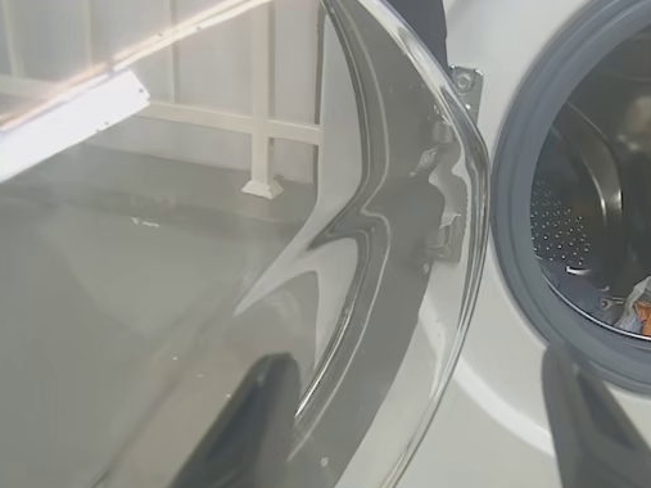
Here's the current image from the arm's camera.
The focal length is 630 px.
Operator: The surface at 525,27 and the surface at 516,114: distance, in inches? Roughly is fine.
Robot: 2 in
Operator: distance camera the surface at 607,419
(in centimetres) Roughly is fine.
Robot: 7 cm
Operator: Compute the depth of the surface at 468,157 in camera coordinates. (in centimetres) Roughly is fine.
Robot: 25 cm
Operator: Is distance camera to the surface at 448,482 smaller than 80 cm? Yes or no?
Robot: yes
